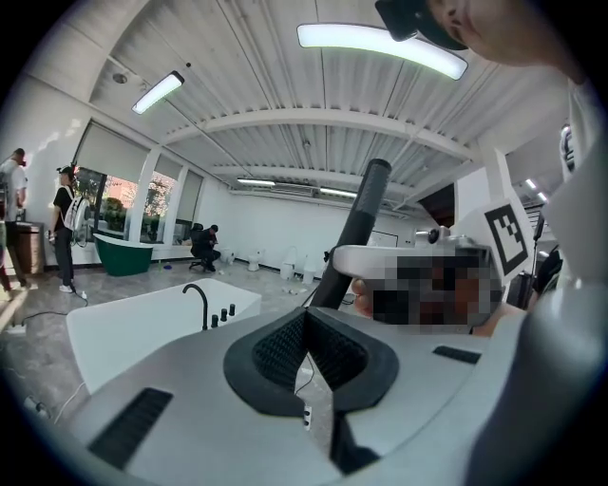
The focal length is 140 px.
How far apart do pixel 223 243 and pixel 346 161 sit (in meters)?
4.875

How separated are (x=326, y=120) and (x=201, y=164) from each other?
3.748m

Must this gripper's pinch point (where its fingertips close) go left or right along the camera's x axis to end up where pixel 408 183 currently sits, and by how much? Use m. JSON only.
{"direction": "right", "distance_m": 2.368}

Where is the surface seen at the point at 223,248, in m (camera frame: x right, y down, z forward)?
(-2.805, 0.286, 4.626)

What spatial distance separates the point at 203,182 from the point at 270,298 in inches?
156.55

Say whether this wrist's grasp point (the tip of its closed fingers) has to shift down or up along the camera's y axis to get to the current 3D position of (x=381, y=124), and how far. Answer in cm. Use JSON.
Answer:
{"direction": "up", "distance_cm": 142.2}

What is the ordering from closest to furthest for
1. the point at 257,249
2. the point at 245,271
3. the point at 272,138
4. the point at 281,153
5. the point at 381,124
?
the point at 381,124 < the point at 272,138 < the point at 281,153 < the point at 245,271 < the point at 257,249

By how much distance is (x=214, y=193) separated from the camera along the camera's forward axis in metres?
4.238

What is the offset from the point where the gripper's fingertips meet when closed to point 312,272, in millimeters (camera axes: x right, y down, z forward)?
(226, 914, 4029)

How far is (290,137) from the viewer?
2139 mm

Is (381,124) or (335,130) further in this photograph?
(335,130)

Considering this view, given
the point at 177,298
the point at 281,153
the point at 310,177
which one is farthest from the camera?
the point at 310,177

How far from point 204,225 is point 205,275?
1.982 meters

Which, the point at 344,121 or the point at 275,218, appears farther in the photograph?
the point at 275,218

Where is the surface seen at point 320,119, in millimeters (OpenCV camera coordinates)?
(199, -1462, 1422)

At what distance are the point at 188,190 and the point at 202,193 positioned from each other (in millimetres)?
467

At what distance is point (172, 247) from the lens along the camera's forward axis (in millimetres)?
3083

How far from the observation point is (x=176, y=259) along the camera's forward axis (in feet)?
10.576

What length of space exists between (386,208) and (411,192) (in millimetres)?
1329

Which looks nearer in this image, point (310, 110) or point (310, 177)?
point (310, 110)

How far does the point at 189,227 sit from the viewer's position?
3.741m

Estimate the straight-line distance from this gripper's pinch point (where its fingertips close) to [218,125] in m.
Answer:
2.741

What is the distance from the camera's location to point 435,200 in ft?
8.553

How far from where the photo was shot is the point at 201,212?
3.940 metres

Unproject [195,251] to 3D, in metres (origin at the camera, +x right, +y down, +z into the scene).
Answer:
(-2.715, 0.276, 3.078)

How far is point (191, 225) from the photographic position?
3.767 metres

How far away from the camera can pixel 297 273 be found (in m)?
4.725
